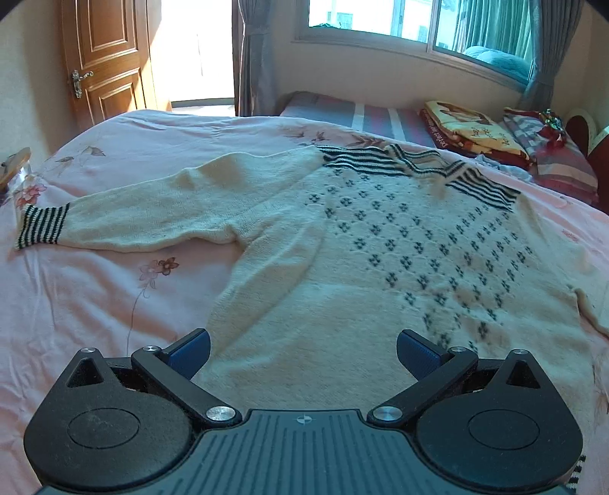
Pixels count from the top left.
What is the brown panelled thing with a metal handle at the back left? An open wooden door
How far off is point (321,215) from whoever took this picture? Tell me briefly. From the lens, point (321,215) is about 11.6 inches away.
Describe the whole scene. A cream knit sweater with dark stripes and a small dark pattern is spread out on a pink sheet with flowers. Behind it are a striped surface with folded, patterned fabrics, a window with grey curtains, and an open wooden door. The dark jaws of a gripper show at the bottom of the view.
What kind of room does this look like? A bedroom
